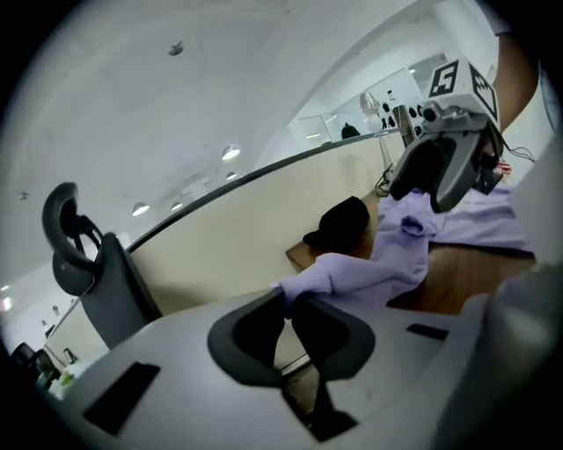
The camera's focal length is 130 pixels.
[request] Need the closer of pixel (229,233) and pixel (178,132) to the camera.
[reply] Pixel (229,233)
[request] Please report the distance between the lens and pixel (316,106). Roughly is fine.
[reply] About 310cm
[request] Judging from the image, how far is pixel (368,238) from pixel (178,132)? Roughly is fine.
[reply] About 406cm
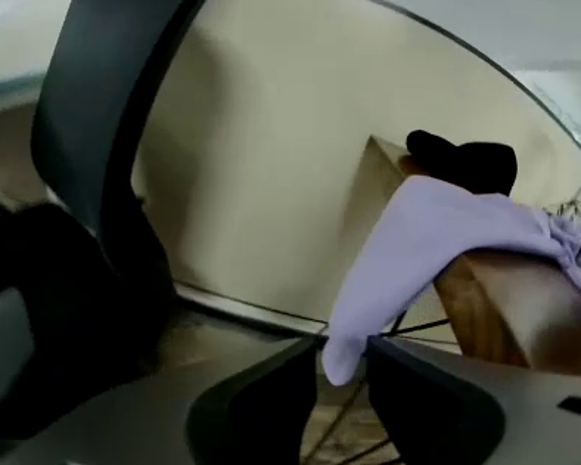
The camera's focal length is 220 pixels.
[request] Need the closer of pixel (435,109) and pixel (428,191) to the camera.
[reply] Pixel (428,191)
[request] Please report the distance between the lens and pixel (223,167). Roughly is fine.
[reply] About 51cm
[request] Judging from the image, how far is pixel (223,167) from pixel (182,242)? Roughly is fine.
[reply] About 28cm
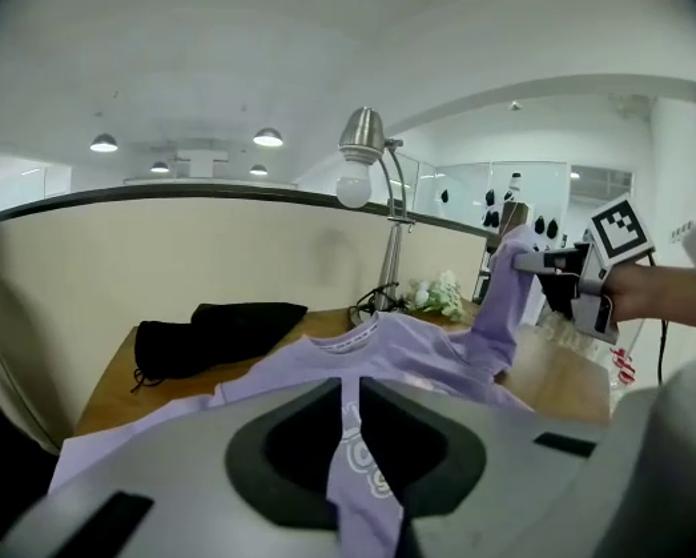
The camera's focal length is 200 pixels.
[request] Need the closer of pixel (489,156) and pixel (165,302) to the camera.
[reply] Pixel (165,302)
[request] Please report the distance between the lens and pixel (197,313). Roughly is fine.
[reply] About 24cm
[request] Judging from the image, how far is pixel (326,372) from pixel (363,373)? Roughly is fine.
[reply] About 6cm
